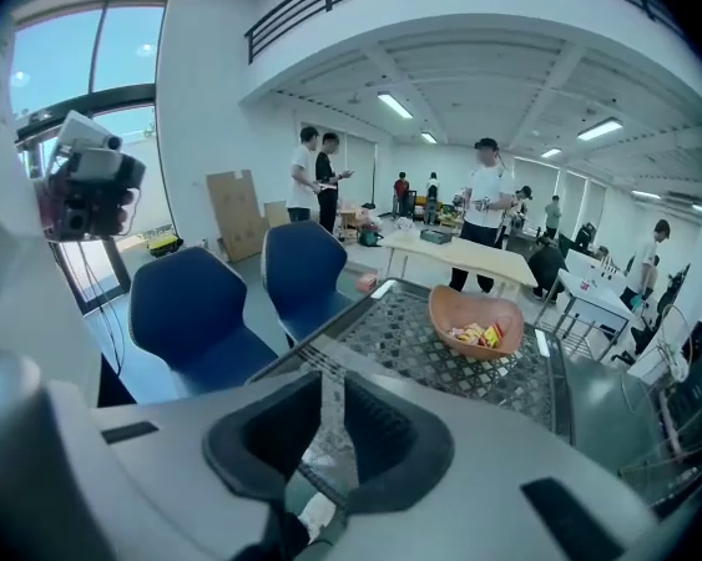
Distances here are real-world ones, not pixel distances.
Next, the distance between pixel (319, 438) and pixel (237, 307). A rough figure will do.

64 cm

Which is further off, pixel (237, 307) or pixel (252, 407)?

pixel (237, 307)

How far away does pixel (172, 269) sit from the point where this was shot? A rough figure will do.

50 cm

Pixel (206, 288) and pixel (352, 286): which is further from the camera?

pixel (352, 286)

